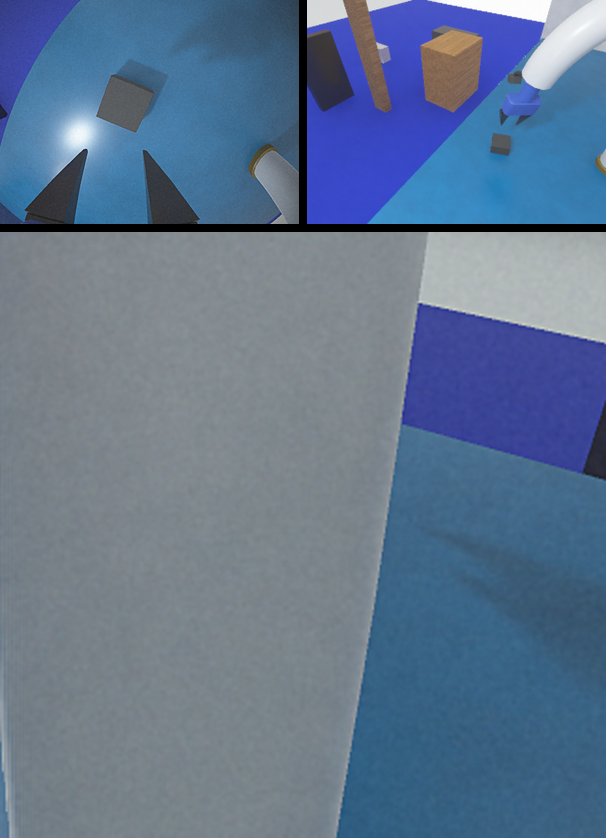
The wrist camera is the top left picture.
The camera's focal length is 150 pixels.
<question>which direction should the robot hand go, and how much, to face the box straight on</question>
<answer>Right 0.7 cm, then up 0.0 cm</answer>
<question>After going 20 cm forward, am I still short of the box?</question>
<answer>No</answer>
